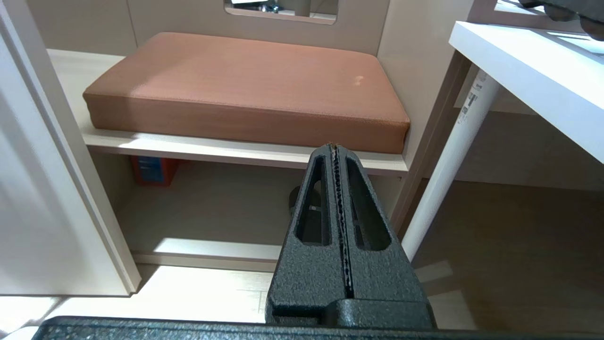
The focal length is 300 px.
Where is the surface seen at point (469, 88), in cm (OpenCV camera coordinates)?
(28.8, -14.9, 51.3)

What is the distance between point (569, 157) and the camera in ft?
3.98

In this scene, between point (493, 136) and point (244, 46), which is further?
point (493, 136)

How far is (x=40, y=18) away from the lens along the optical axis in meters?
0.85

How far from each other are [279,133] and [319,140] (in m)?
0.09

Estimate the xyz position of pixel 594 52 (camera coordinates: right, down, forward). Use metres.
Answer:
(0.367, -0.154, 0.371)

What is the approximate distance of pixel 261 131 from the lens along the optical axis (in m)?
0.64

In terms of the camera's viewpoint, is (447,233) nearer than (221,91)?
No

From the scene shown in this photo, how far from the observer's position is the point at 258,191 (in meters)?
1.02

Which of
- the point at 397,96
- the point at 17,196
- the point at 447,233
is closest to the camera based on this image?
the point at 17,196

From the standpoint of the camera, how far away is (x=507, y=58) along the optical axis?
13.05 inches

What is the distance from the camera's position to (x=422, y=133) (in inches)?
22.86

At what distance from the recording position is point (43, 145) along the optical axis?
50.2cm

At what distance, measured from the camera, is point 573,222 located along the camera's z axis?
1143 millimetres

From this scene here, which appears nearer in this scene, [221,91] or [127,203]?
[221,91]

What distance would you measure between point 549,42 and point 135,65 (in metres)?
0.77

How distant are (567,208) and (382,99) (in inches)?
42.05

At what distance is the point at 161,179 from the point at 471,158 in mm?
1171

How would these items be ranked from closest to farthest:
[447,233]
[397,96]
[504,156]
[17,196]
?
[17,196] < [397,96] < [447,233] < [504,156]

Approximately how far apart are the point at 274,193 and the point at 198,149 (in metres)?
0.43

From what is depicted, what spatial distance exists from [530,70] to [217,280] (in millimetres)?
821

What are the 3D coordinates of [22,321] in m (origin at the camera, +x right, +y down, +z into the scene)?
(-0.675, 0.354, 0.731)

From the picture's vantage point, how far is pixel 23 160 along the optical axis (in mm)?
519
